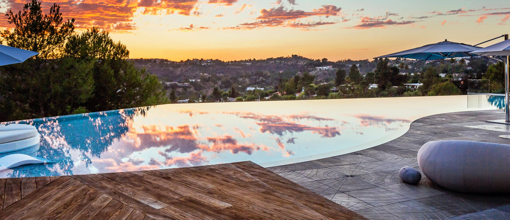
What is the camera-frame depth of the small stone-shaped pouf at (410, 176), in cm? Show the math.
Edge pixels: (398, 175), (421, 175)
Real span across the view ≈ 23.8 cm
Span in pixels = 421 − 398 = 23 px
Focal length ≈ 330 px
Distance from the camera = focal length × real span ÷ span in pixels = 330 × 23.8 ÷ 23 = 341.5 cm
